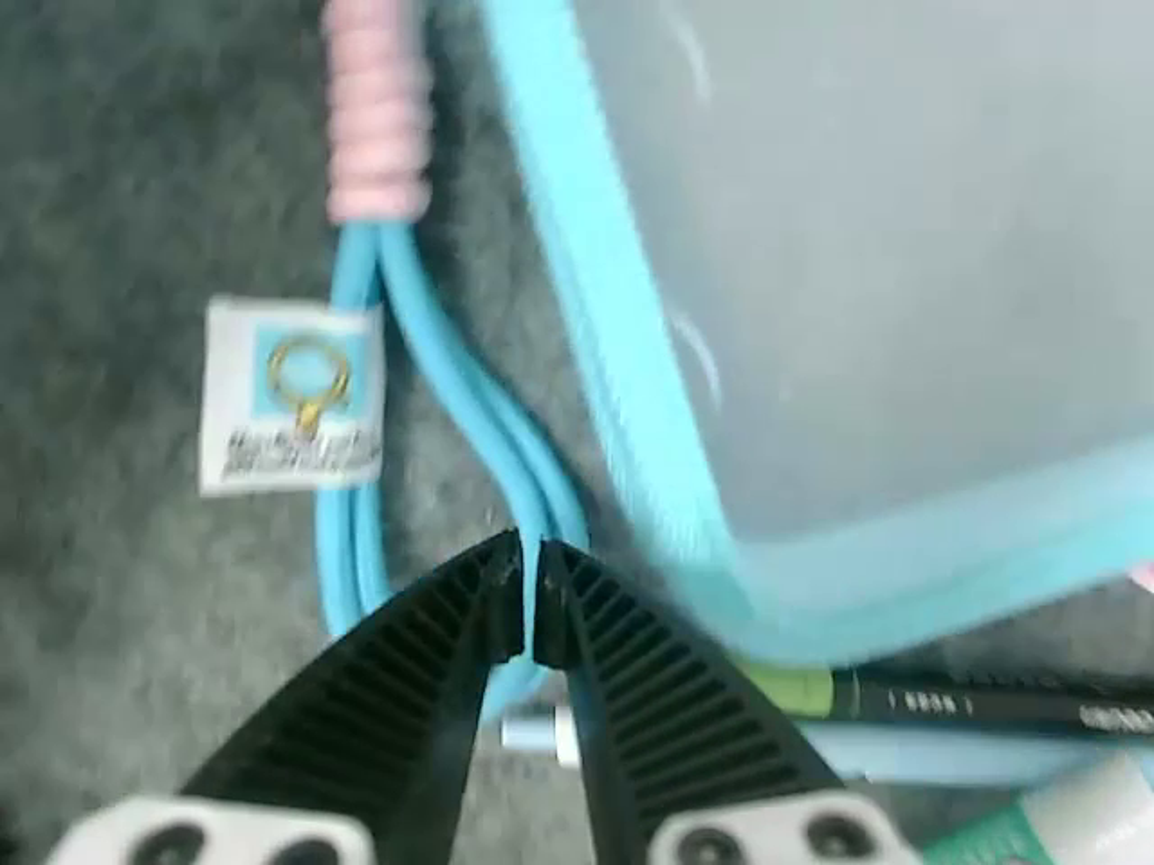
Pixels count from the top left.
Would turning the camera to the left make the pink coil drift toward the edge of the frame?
no
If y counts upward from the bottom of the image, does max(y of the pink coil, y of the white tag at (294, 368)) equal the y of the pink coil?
yes
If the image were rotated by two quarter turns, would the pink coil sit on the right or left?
right
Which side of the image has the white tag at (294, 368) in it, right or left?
left
